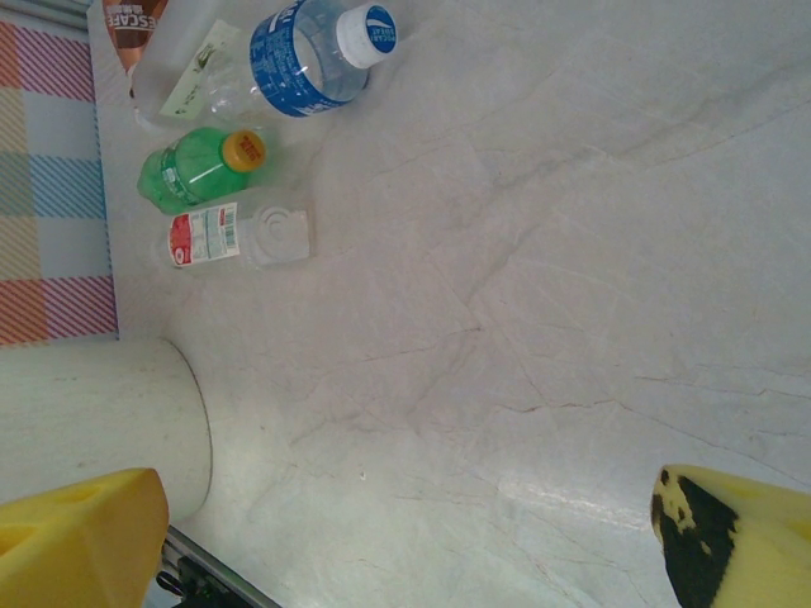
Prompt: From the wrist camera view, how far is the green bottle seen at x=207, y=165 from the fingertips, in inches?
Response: 14.6 in.

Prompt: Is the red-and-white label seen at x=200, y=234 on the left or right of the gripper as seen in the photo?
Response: Left.

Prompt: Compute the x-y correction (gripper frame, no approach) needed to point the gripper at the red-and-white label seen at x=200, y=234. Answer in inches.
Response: 6.2 in to the left, 1.9 in down.

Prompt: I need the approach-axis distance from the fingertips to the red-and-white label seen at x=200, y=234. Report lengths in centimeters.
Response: 30.3 cm.

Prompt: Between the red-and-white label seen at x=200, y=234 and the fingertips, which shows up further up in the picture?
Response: The red-and-white label seen at x=200, y=234.

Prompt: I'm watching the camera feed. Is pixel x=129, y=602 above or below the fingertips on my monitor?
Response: Below.

